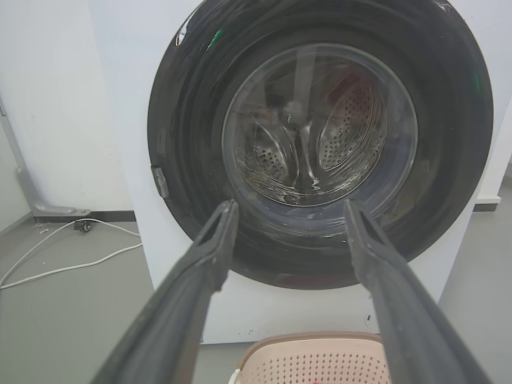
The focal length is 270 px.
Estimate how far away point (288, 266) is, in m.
0.474
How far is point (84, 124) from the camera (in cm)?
92.3
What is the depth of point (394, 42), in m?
0.343
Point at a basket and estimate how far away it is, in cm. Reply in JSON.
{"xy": [298, 359], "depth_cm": 52.3}
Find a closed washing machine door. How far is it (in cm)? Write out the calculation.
Pixel: (442, 127)
Endpoints: (148, 144), (490, 144)
Span in pixels = 490 − 148 = 342 px
Physical span ≈ 48.8 cm
Depth = focal length × physical span / span in pixels = 270 × 48.8 / 342 = 38.5 cm
